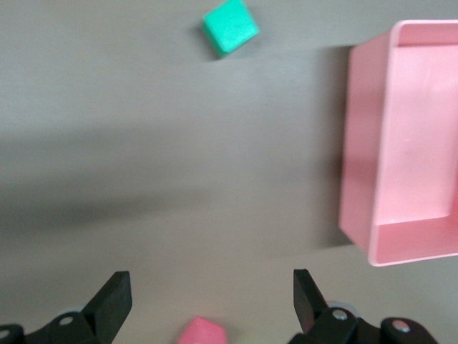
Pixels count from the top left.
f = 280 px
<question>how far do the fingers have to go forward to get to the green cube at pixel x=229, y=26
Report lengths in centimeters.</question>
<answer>19.0cm</answer>
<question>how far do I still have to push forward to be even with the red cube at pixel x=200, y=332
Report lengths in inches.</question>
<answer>10.8in</answer>
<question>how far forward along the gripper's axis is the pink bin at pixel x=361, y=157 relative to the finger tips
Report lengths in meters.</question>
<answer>0.240m</answer>
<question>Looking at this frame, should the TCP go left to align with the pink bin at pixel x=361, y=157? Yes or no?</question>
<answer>No</answer>
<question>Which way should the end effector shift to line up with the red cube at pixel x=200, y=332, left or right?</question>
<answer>Left</answer>
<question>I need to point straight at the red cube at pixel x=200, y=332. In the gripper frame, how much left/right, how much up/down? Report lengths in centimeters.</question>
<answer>Left by 3.9cm / down by 24.3cm</answer>
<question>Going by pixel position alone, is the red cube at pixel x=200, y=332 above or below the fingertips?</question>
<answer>Below</answer>
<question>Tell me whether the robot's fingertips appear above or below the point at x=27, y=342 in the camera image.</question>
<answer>Above</answer>
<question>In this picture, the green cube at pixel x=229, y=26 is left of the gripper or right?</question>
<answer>Right</answer>
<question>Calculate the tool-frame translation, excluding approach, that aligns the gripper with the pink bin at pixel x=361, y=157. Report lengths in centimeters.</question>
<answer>Right by 20.1cm / up by 5.5cm</answer>
